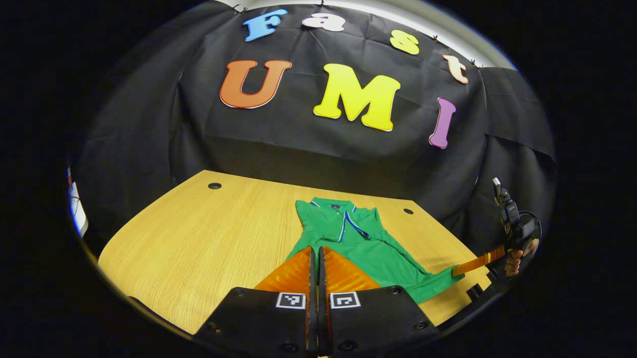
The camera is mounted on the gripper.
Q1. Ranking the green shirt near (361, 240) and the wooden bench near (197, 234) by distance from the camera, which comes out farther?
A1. the green shirt

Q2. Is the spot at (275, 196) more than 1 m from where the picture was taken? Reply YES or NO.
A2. NO

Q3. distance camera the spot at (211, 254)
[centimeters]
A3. 23.3 cm

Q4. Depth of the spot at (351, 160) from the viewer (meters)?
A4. 0.666 m

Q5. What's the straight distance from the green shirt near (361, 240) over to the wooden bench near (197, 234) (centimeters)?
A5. 39.4 cm

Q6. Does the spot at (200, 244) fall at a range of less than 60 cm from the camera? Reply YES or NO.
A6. YES

